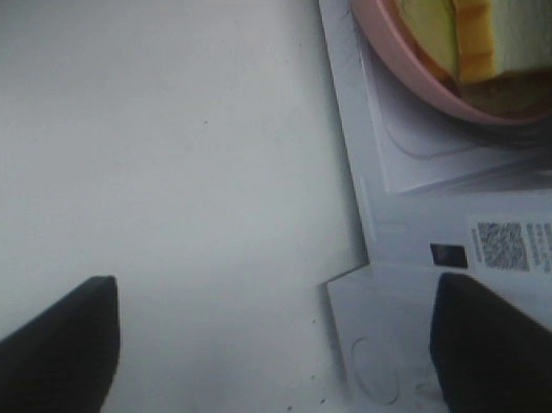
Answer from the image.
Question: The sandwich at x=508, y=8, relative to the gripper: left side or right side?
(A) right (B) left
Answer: A

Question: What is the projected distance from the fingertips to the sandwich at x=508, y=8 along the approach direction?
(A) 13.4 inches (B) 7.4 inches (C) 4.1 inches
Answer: B

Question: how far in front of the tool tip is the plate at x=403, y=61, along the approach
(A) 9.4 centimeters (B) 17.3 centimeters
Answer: B

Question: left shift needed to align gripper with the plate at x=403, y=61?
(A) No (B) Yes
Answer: A

